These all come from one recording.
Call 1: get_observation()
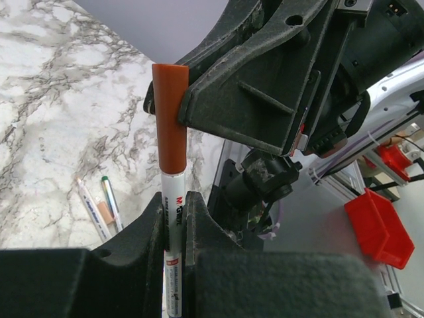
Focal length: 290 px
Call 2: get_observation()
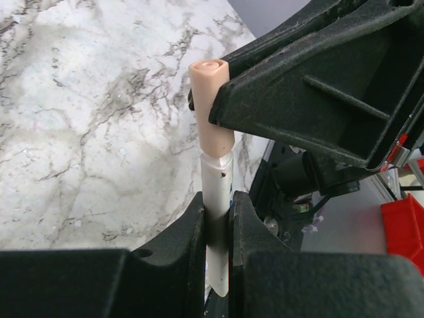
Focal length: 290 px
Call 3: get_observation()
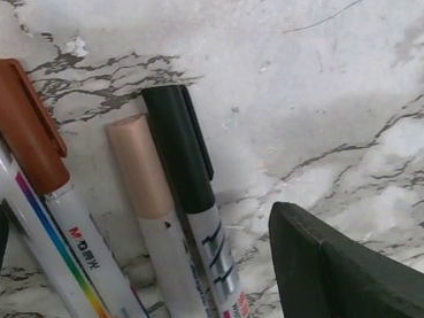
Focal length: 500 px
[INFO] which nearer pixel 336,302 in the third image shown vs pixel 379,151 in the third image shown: pixel 336,302 in the third image shown
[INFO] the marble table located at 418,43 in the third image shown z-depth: 17.8cm
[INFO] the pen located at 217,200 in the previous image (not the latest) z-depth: 11.1cm
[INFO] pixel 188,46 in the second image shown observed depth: 42.4cm
